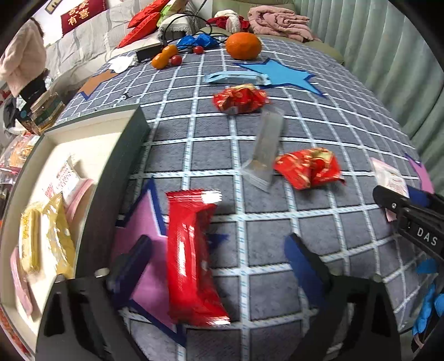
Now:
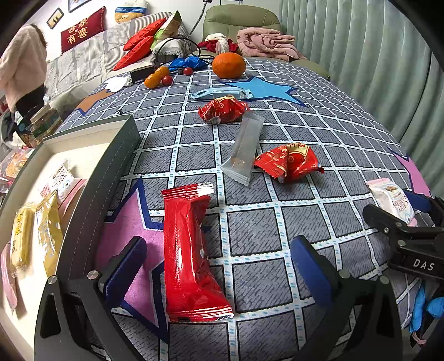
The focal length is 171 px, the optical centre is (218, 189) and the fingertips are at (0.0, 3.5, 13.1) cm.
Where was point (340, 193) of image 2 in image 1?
[355, 201]
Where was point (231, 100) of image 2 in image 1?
[249, 90]
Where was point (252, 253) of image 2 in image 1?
[268, 264]
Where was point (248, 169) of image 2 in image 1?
[268, 172]
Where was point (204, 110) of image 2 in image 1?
[220, 98]
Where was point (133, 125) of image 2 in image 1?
[142, 116]
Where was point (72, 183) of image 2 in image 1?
[78, 184]
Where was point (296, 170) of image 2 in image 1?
[316, 177]
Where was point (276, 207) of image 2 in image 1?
[293, 218]
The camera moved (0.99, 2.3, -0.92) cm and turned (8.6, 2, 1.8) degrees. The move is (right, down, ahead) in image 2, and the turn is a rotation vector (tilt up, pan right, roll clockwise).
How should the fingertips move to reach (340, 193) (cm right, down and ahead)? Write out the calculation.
In image 1: (355, 201)
Lens distortion: too large to triangulate
Estimated depth ≈ 13.5 cm
Right of the camera ≈ 11.8 cm
Down from the camera ≈ 0.3 cm
From the fingertips = (right, down, depth) − fingertips = (11.8, 0.3, 13.5) − (0.0, 3.5, 13.1) = (11.8, -3.2, 0.4) cm
Would the fingertips close on that exact spot? no
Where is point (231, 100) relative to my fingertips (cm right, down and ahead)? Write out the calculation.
In image 1: (249, 90)
Lens distortion: too large to triangulate
Estimated depth ≈ 17.8 cm
Right of the camera ≈ 1.5 cm
Down from the camera ≈ -10.2 cm
From the fingertips = (right, down, depth) − fingertips = (1.5, -10.2, 17.8) − (0.0, 3.5, 13.1) = (1.5, -13.7, 4.7) cm
Would the fingertips close on that exact spot? no
